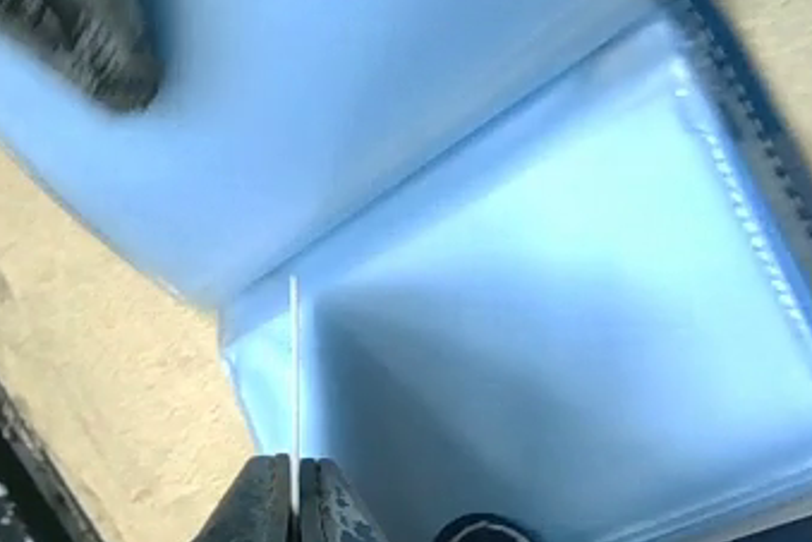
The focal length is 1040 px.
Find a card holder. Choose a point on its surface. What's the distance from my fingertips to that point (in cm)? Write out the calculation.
Where the fingertips would meet: at (297, 490), depth ≈ 14.8 cm
Card holder: at (458, 128), depth ≈ 15.5 cm
Forward = object depth - fingertip depth = 15.5 - 14.8 = 0.7 cm
Right of the fingertips ≈ 2.4 cm
Down from the fingertips ≈ -5.2 cm
Distance = sqrt(forward^2 + right^2 + down^2) = sqrt(0.7^2 + 2.4^2 + (-5.2)^2) = 5.8 cm
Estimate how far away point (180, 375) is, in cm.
21.6
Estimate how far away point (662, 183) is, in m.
0.141
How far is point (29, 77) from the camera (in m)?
0.164
